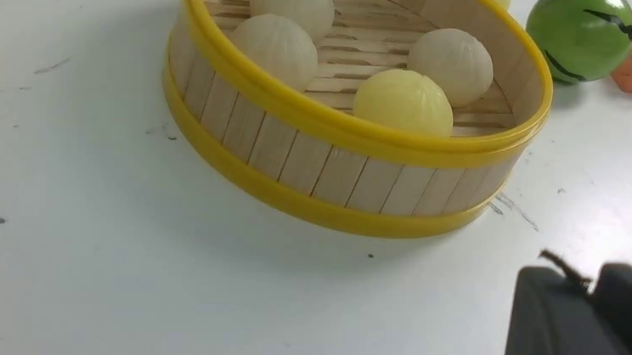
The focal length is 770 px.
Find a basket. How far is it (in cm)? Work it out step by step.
Position in the image: (376, 181)
Opposite edges: (182, 9), (519, 157)
Size in pixels = √((519 − 182)² + (157 − 9)²) = 368 px
Physical size ≈ 19.2 cm
Distance from the camera = focal length × physical size / size in pixels = 770 × 19.2 / 368 = 40.2 cm
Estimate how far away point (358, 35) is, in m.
0.497
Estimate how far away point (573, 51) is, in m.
0.539
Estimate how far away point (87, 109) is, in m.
0.410
